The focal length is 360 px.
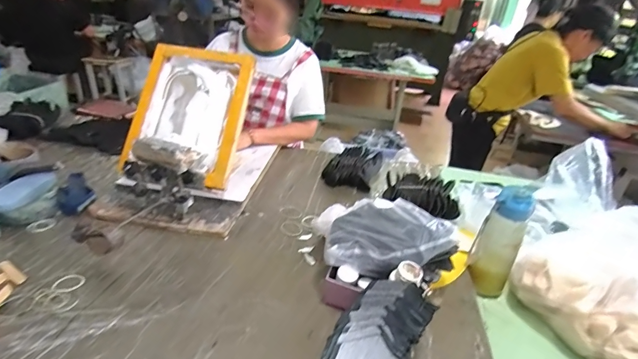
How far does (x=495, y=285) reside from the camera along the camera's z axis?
755 millimetres

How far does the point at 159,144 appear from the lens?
80.5 centimetres

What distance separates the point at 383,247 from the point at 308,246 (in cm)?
23.7

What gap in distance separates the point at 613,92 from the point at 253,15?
186.7 cm

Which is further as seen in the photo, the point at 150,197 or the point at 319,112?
the point at 319,112

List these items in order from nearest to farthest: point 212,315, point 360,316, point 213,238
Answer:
point 360,316 → point 212,315 → point 213,238

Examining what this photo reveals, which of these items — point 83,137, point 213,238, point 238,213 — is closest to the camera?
point 213,238

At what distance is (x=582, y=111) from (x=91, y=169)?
6.188 ft

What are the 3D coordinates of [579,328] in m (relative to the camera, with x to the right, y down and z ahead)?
(0.446, 0.254, 0.622)

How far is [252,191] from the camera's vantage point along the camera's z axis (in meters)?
1.023

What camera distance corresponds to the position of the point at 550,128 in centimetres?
172.9

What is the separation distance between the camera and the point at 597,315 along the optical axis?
610 millimetres

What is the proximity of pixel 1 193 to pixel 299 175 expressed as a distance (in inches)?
28.21

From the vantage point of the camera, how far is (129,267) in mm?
731

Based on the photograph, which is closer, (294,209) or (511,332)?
(511,332)

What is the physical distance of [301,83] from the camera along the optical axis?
1.236 metres

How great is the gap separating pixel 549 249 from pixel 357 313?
1.539 ft

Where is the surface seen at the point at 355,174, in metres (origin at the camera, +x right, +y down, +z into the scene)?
(0.108, -0.015, 1.067)

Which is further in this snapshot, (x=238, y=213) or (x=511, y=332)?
(x=238, y=213)

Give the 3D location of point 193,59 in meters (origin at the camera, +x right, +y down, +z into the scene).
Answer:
(-0.337, -0.324, 0.980)

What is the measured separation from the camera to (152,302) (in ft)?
2.134

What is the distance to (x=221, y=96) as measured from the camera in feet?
3.154

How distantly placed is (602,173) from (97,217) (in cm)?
125.4
